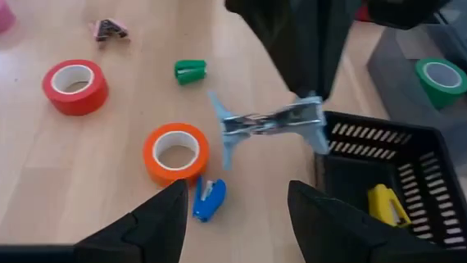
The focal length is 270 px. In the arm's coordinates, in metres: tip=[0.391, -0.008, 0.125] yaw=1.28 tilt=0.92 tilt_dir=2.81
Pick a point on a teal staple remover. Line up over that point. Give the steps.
Teal staple remover: at (300, 119)
Where the gripper would land: (221, 253)
Gap right in the image: about 0.025 m
Gap up in the image: about 0.028 m
Image right, in the arm's axes = (cos(yaw), sin(yaw)) = (cos(1.28), sin(1.28)) = (0.287, 0.958)
Image up, in the arm's axes = (-sin(yaw), cos(yaw)) = (-0.958, 0.287)
Move = gap right * image right + gap up * image up = 0.025 * (0.287, 0.958) + 0.028 * (-0.958, 0.287) = (-0.020, 0.032) m
Target = tip + move = (0.391, -0.008) + (-0.020, 0.032) = (0.371, 0.024) m
Distance to move = sqrt((-0.020)^2 + 0.032^2) = 0.038 m
Lined up before the move (within 0.02 m)? 0.038 >= 0.02, so no
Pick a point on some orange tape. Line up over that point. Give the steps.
Orange tape: at (172, 134)
Where the gripper would land: (221, 253)
Gap right in the image: about -0.048 m
Gap up in the image: about 0.104 m
Image right, in the arm's axes = (cos(yaw), sin(yaw)) = (cos(1.28), sin(1.28)) = (0.287, 0.958)
Image up, in the arm's axes = (-sin(yaw), cos(yaw)) = (-0.958, 0.287)
Move = gap right * image right + gap up * image up = -0.048 * (0.287, 0.958) + 0.104 * (-0.958, 0.287) = (-0.113, -0.016) m
Target = tip + move = (0.391, -0.008) + (-0.113, -0.016) = (0.278, -0.024) m
Distance to move = sqrt((-0.113)^2 + (-0.016)^2) = 0.114 m
Lined up before the move (within 0.02 m)? 0.114 >= 0.02, so no
